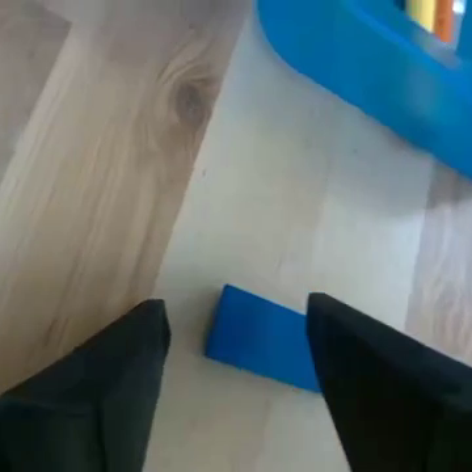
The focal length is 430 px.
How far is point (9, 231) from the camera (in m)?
0.098
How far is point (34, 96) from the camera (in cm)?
10.3
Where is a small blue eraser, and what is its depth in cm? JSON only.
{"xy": [257, 341], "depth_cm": 11.8}
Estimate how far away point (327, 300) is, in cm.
10.2
